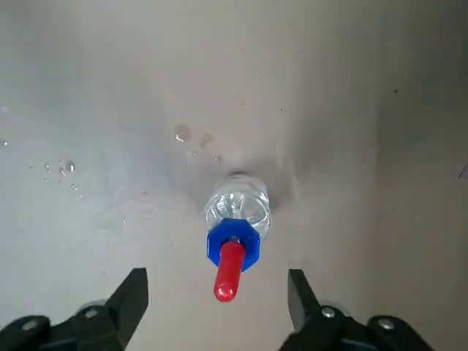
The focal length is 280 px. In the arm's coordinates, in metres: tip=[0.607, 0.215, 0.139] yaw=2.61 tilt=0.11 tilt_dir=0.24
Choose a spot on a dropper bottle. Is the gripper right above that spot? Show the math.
Dropper bottle: pixel (235, 227)
Where the gripper would land: (219, 275)
Offset right in the picture ~ 0.006 m
Offset up in the picture ~ 0.017 m
Picture right, in the arm's axes = (cos(yaw), sin(yaw)) = (cos(2.61), sin(2.61)) = (-0.862, 0.507)
Picture up, in the arm's axes = (-sin(yaw), cos(yaw)) = (-0.507, -0.862)
Move = offset right * picture right + offset up * picture up = 0.006 * (-0.862, 0.507) + 0.017 * (-0.507, -0.862) = (-0.014, -0.012) m
New position = tip + move = (0.607, 0.215) + (-0.014, -0.012) = (0.593, 0.203) m
Length of the move = sqrt((-0.014)**2 + (-0.012)**2) = 0.018 m
Lined up (within 0.02 m)? 0.018 < 0.02, so yes
